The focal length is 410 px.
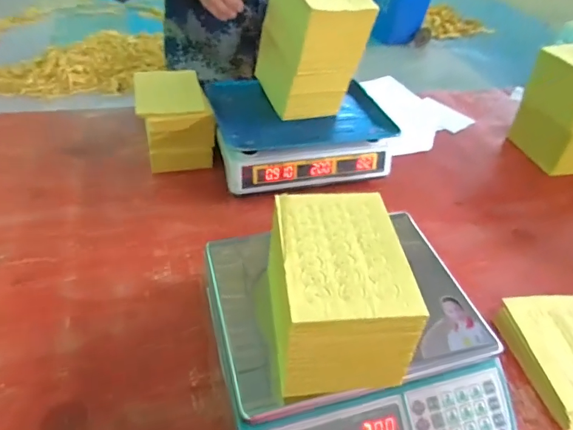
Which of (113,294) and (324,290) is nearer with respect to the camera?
(324,290)

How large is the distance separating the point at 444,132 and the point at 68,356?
0.87m

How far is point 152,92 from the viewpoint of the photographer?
72.7cm

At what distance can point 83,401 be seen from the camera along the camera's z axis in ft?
1.56

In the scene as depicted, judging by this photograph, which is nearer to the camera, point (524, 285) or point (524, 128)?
point (524, 285)

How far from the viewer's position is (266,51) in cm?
76.8

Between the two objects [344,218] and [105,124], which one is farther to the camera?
[105,124]

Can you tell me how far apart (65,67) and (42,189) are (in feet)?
7.05

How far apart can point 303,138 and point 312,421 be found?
487mm

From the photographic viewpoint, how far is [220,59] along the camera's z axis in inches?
40.83

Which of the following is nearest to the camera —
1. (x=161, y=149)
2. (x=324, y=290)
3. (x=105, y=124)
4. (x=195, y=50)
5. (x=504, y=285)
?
(x=324, y=290)

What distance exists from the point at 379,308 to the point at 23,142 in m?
0.75

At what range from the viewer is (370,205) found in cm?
44.3

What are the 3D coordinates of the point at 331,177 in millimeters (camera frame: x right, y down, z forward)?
(83, -70, 762)

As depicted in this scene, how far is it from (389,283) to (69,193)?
610mm

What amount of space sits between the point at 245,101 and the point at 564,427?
694mm

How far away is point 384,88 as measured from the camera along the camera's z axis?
0.94 metres

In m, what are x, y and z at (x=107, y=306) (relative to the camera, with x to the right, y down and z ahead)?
(-0.243, 0.124, 0.561)

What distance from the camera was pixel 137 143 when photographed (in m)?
0.84

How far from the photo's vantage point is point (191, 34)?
3.338ft

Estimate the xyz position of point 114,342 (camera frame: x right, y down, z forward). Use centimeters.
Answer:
(-22.1, 16.4, 53.0)

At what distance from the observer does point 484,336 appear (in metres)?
0.47

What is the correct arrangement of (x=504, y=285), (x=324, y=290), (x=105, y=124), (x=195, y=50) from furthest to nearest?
(x=195, y=50) > (x=105, y=124) > (x=504, y=285) > (x=324, y=290)
